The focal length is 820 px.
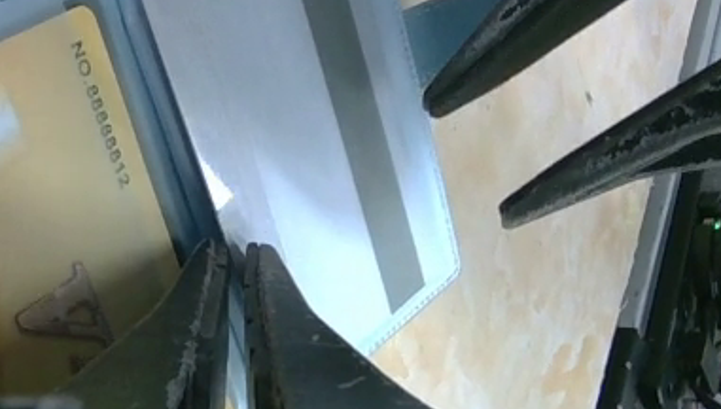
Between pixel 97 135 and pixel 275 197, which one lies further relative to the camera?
pixel 275 197

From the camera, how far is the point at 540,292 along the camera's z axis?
0.29 metres

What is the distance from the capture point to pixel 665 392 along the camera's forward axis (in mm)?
385

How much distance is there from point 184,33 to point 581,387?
0.801ft

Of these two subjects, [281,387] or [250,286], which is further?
[250,286]

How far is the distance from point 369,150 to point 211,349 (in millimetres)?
87

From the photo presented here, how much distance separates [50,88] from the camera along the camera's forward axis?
11.5cm

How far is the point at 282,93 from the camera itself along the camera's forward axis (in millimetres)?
154

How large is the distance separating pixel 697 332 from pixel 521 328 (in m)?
0.17

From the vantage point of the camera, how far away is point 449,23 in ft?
0.63

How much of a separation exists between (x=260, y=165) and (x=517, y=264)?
0.15 metres

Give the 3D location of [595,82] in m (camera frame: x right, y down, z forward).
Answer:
(0.092, -0.049, 0.343)

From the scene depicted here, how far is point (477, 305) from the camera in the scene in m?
0.26

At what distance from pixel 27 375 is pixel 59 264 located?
0.055ft

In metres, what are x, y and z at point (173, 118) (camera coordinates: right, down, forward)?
(-0.032, -0.015, 0.136)

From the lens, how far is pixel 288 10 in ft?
0.50

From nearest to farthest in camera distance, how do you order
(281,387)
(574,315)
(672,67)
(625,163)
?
1. (281,387)
2. (625,163)
3. (574,315)
4. (672,67)

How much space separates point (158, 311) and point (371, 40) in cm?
8.7

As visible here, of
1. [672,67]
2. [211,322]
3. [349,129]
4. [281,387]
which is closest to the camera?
[281,387]

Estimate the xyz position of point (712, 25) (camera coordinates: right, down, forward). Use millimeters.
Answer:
(205, -107, 515)

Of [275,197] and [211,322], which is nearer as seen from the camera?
[211,322]

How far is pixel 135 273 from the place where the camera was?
13.1 cm

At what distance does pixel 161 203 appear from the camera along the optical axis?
0.14 metres
